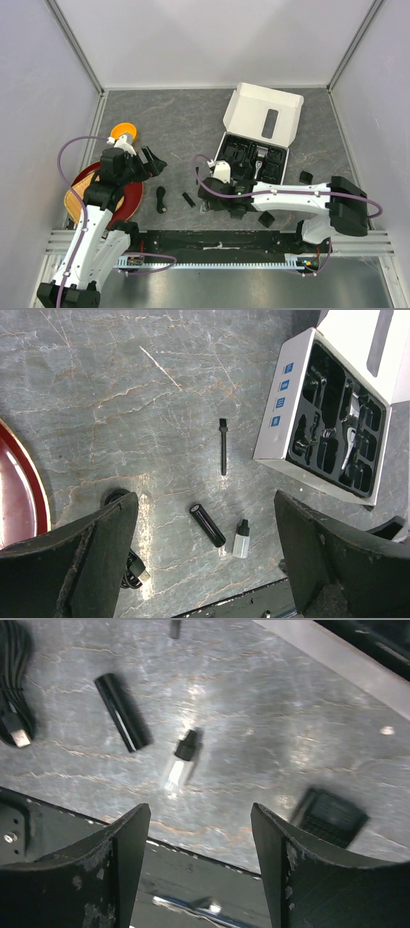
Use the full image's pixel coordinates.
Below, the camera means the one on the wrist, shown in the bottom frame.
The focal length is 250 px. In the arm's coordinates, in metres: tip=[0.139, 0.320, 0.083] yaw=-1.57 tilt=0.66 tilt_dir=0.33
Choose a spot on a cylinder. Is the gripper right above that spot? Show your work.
Cylinder: pixel (121, 710)
Going straight down, the gripper lands at: (221, 779)
Error right in the picture ≈ -0.080 m
Error up in the picture ≈ 0.057 m
Picture right, in the arm's axes = (cos(yaw), sin(yaw)) = (cos(-1.57), sin(-1.57)) = (0.001, -1.000)
Picture up, in the arm's axes = (-sin(yaw), cos(yaw)) = (1.000, 0.001)
Move = error right × picture right + error up × picture up = -0.080 × (0.001, -1.000) + 0.057 × (1.000, 0.001) = (0.057, 0.080) m
Target = tip + move = (0.139, 0.320) + (0.057, 0.080) = (0.196, 0.400) m
Length of the move = √(0.057² + 0.080²) = 0.098 m
Lined up (within 0.02 m)? 0.098 ≥ 0.02, so no
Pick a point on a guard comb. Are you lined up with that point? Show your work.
Guard comb: pixel (330, 818)
Going straight down, the gripper lands at: (221, 779)
Error right in the picture ≈ 0.089 m
Error up in the picture ≈ -0.025 m
Picture right, in the arm's axes = (cos(yaw), sin(yaw)) = (cos(-1.57), sin(-1.57)) = (0.001, -1.000)
Picture up, in the arm's axes = (-sin(yaw), cos(yaw)) = (1.000, 0.001)
Move = error right × picture right + error up × picture up = 0.089 × (0.001, -1.000) + (-0.025) × (1.000, 0.001) = (-0.025, -0.089) m
Target = tip + move = (0.139, 0.320) + (-0.025, -0.089) = (0.114, 0.231) m
Length of the move = √((-0.025)² + (-0.089)²) = 0.092 m
Lined up (within 0.02 m)? 0.092 ≥ 0.02, so no
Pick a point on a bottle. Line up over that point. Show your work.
Bottle: pixel (179, 762)
Going straight down, the gripper lands at: (221, 779)
Error right in the picture ≈ -0.031 m
Error up in the picture ≈ 0.016 m
Picture right, in the arm's axes = (cos(yaw), sin(yaw)) = (cos(-1.57), sin(-1.57)) = (0.001, -1.000)
Picture up, in the arm's axes = (-sin(yaw), cos(yaw)) = (1.000, 0.001)
Move = error right × picture right + error up × picture up = -0.031 × (0.001, -1.000) + 0.016 × (1.000, 0.001) = (0.016, 0.031) m
Target = tip + move = (0.139, 0.320) + (0.016, 0.031) = (0.155, 0.351) m
Length of the move = √(0.016² + 0.031²) = 0.035 m
Already lined up (within 0.02 m)? 0.035 ≥ 0.02, so no
